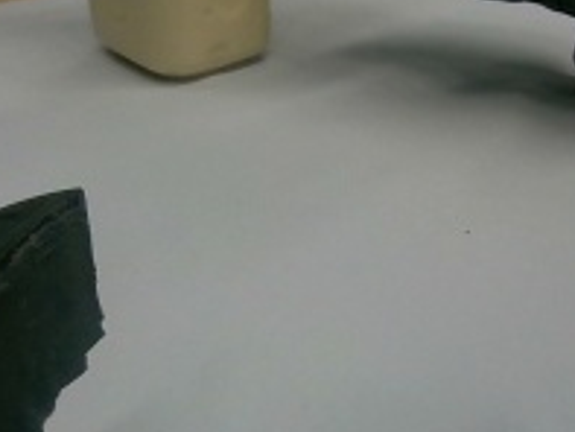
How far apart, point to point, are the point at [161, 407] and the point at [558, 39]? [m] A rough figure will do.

0.40 metres

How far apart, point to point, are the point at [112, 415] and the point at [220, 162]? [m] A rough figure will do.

0.14 metres

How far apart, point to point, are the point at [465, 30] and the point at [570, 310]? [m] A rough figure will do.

0.29 metres

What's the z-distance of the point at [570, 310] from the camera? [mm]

214 millimetres

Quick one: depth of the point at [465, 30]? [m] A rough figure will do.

0.45 metres

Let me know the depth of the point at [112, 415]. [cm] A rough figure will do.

18 centimetres

